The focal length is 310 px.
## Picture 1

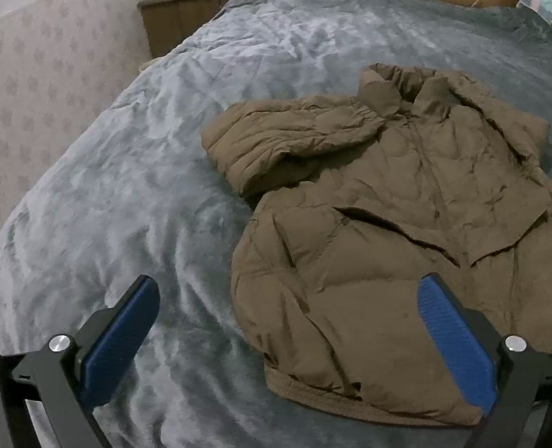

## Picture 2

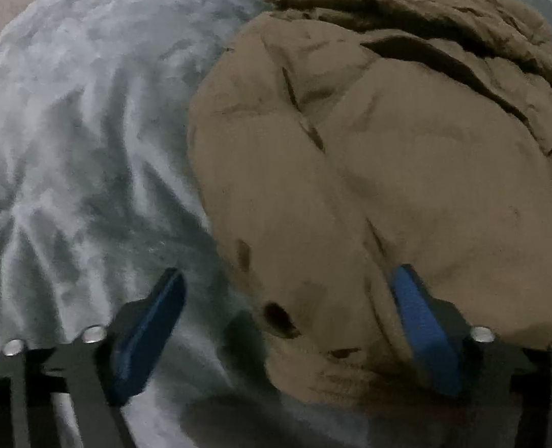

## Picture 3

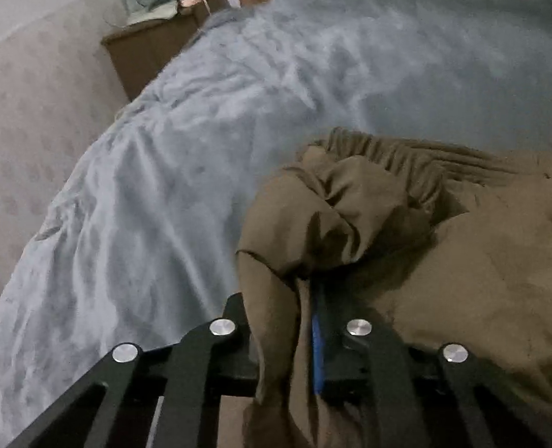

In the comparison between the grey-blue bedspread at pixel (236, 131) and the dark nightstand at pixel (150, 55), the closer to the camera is the grey-blue bedspread.
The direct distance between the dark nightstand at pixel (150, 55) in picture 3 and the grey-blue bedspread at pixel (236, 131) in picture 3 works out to 130.2 centimetres.
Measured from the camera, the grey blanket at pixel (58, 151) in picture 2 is 19.9 centimetres away.
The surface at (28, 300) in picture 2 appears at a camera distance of 15.4 centimetres.
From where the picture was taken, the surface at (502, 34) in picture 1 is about 103.8 centimetres away.
